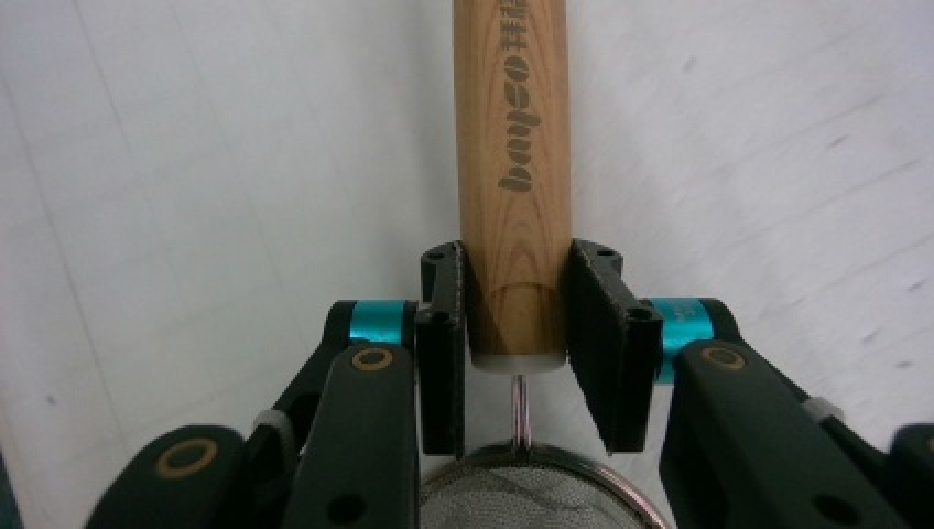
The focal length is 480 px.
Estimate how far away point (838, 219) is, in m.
0.125
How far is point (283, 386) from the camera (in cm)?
11.6
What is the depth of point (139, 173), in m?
0.124
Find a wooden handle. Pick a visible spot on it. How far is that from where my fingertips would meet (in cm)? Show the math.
Where the fingertips would meet: at (505, 291), depth ≈ 11.2 cm
Wooden handle: at (509, 31), depth ≈ 9.2 cm
Forward = object depth − fingertip depth = 9.2 − 11.2 = -2.0 cm
Right of the fingertips ≈ -0.1 cm
Down from the fingertips ≈ -5.1 cm
Total distance = √(forward² + right² + down²) = √((-2.0)² + (-0.1)² + (-5.1)²) = 5.5 cm
